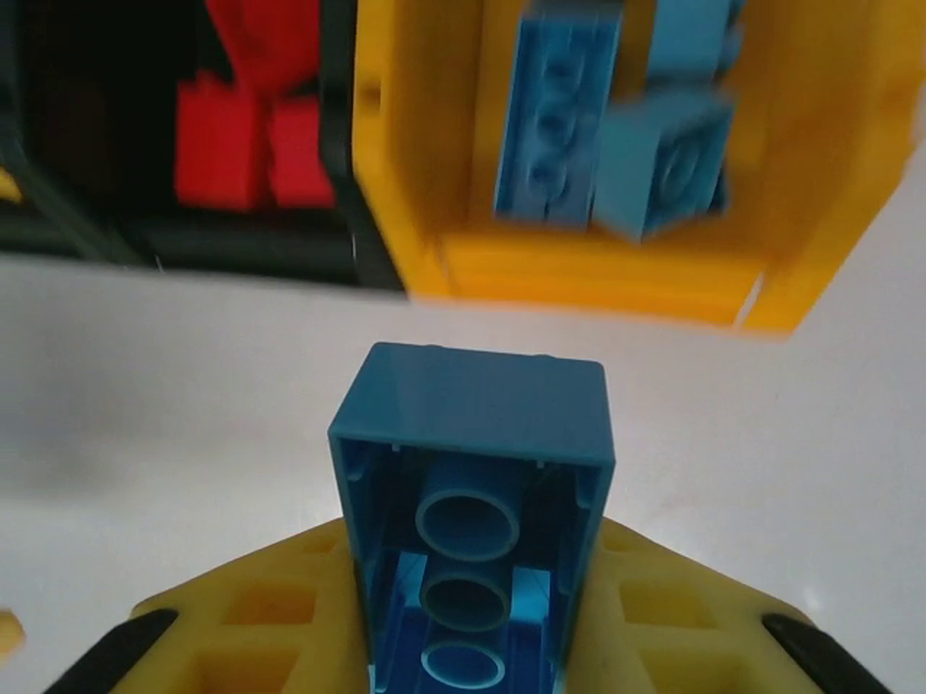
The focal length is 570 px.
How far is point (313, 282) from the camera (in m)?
0.206
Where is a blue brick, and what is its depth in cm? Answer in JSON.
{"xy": [663, 140], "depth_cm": 14.4}
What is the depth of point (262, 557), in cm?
7.7
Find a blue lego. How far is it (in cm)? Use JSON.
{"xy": [473, 535], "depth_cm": 7.8}
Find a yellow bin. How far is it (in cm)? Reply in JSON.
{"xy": [825, 83], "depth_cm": 13.9}
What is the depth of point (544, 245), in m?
0.168
